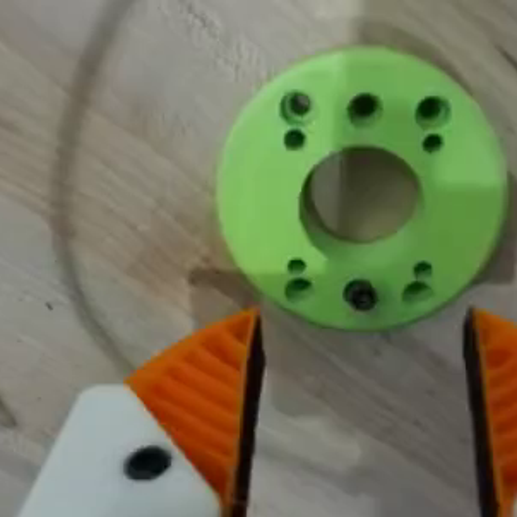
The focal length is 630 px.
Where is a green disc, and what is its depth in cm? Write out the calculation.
Position in the image: (363, 96)
Opposite edges: (261, 89), (462, 290)
Size in the image = √((462 - 261)² + (290 - 89)²) = 284 px
Physical size ≈ 8.6 cm
Distance from the camera = focal length × physical size / size in the image = 630 × 8.6 / 284 = 19.1 cm
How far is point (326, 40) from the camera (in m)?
0.187
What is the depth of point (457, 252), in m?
0.195
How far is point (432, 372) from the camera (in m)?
0.240
